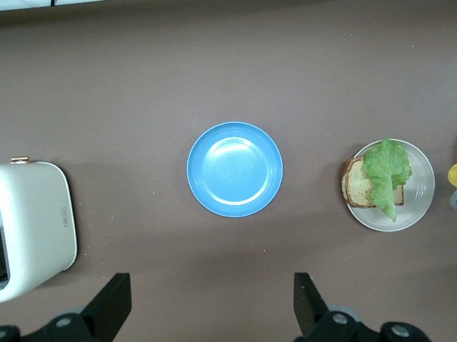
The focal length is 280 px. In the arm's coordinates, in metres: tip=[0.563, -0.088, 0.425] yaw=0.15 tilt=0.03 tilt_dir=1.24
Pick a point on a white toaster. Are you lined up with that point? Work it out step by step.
White toaster: at (37, 222)
Going straight down, the gripper lands at: (223, 190)
Gap right in the picture ≈ -0.318 m
Gap up in the picture ≈ -0.034 m
Picture right, in the arm's axes = (cos(yaw), sin(yaw)) = (cos(0.15), sin(0.15)) = (0.989, 0.149)
Picture up, in the arm's axes = (-sin(yaw), cos(yaw)) = (-0.149, 0.989)
Move = gap right * picture right + gap up * picture up = -0.318 * (0.989, 0.149) + (-0.034) * (-0.149, 0.989) = (-0.309, -0.081) m
Target = tip + move = (0.563, -0.088) + (-0.309, -0.081) = (0.254, -0.169) m
Length of the move = sqrt((-0.309)^2 + (-0.081)^2) = 0.319 m
Lined up (within 0.02 m)? 0.319 >= 0.02, so no
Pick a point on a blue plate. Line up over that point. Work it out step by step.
Blue plate: at (233, 162)
Going straight down, the gripper lands at: (223, 190)
Gap right in the picture ≈ 0.022 m
Gap up in the picture ≈ 0.060 m
Picture right, in the arm's axes = (cos(yaw), sin(yaw)) = (cos(0.15), sin(0.15)) = (0.989, 0.149)
Picture up, in the arm's axes = (-sin(yaw), cos(yaw)) = (-0.149, 0.989)
Move = gap right * picture right + gap up * picture up = 0.022 * (0.989, 0.149) + 0.060 * (-0.149, 0.989) = (0.013, 0.063) m
Target = tip + move = (0.563, -0.088) + (0.013, 0.063) = (0.576, -0.025) m
Length of the move = sqrt(0.013^2 + 0.063^2) = 0.064 m
Lined up to begin with (within 0.02 m)? 0.064 >= 0.02, so no
